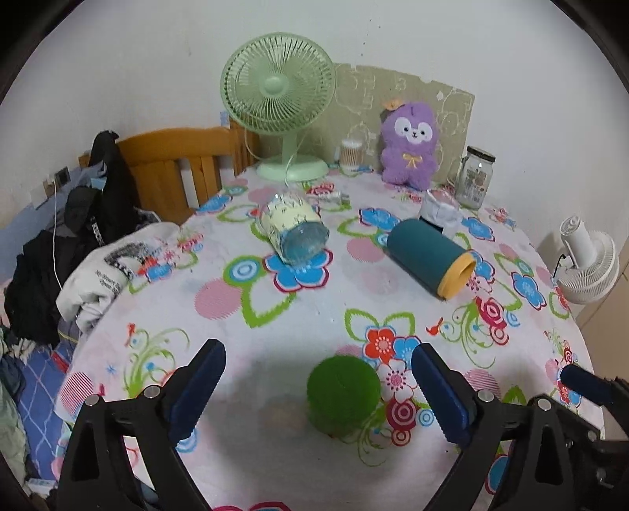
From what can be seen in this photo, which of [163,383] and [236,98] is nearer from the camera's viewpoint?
[163,383]

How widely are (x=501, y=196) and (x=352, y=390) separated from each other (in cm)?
75.1

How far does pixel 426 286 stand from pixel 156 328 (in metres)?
0.32

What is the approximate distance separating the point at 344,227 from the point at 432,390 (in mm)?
305

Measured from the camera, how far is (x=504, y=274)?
1.003ft

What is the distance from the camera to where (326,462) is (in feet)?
0.46

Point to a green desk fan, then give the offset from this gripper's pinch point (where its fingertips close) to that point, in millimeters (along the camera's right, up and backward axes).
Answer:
(279, 102), offset (-66, 342, -220)

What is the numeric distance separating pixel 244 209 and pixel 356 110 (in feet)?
1.30

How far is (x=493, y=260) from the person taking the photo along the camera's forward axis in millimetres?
333

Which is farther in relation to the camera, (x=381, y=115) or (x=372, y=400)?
(x=381, y=115)

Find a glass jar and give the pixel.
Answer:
[473, 177]

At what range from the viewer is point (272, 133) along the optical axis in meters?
0.42

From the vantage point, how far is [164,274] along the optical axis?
10.88 inches

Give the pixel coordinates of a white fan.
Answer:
(589, 260)

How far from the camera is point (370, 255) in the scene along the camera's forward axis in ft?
1.05

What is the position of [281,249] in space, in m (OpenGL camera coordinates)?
(-0.040, 0.028, -0.271)

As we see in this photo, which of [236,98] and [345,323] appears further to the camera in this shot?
[236,98]

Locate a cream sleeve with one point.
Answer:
(288, 212)

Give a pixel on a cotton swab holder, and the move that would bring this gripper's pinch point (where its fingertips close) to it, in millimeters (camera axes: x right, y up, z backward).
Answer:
(351, 155), offset (87, 333, -423)

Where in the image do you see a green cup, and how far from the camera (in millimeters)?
(343, 389), 142 millimeters

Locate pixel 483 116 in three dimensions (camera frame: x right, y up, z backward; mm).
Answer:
(444, 422, -424)

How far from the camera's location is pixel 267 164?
530 mm

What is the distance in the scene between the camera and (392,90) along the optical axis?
1.483 ft
